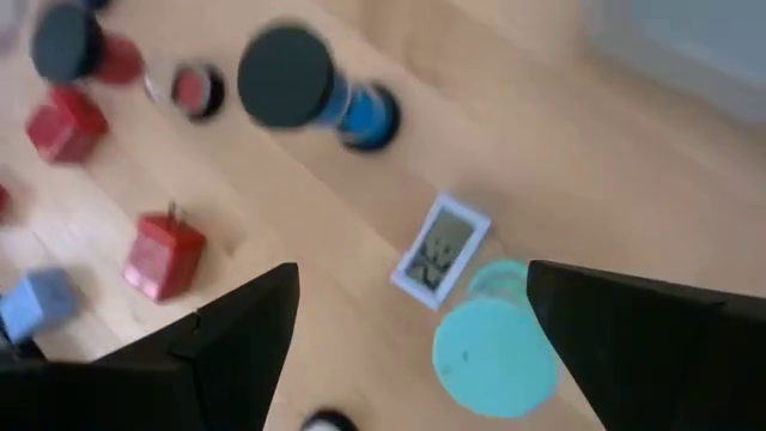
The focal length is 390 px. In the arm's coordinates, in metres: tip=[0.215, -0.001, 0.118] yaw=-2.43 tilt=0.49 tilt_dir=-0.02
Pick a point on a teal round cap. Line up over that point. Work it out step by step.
Teal round cap: at (493, 348)
Going straight down, the gripper lands at: (479, 239)
Offset right in the image ≈ 0.017 m
Offset up in the image ≈ -0.031 m
Image right, in the arm's axes = (cos(yaw), sin(yaw)) = (cos(-2.43), sin(-2.43)) = (-0.757, -0.653)
Image up, in the arm's axes = (-sin(yaw), cos(yaw)) = (0.653, -0.757)
Move = offset right × image right + offset up × image up = 0.017 × (-0.757, -0.653) + (-0.031) × (0.653, -0.757) = (-0.033, 0.012) m
New position = tip + move = (0.215, -0.001) + (-0.033, 0.012) = (0.182, 0.011) m
Length of the move = √((-0.033)² + 0.012²) = 0.035 m
Lined up before the move (within 0.02 m)? 0.035 ≥ 0.02, so no
